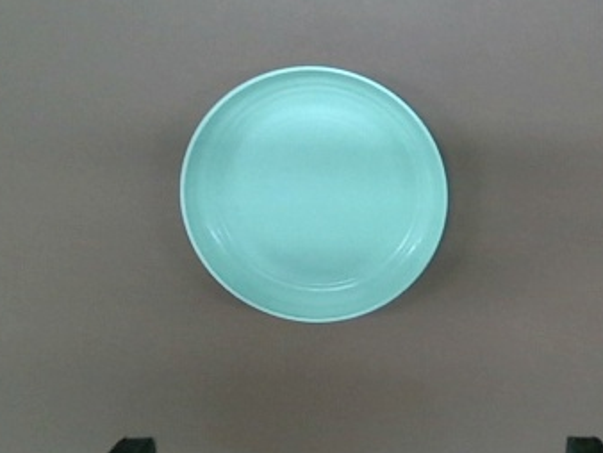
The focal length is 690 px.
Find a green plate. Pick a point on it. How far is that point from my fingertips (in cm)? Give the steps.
Where the fingertips would meet: pixel (363, 452), depth ~ 16.4 cm
Green plate: pixel (313, 179), depth ~ 53.1 cm
Ahead = object depth - fingertip depth = 53.1 - 16.4 = 36.7 cm
Right of the fingertips ~ -6.2 cm
Down from the fingertips ~ -7.2 cm
Straight-line distance = sqrt(ahead**2 + right**2 + down**2) = sqrt(36.7**2 + (-6.2)**2 + (-7.2)**2) = 37.9 cm
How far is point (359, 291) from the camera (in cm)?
54.3
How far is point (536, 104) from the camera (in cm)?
52.8
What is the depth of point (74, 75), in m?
0.507
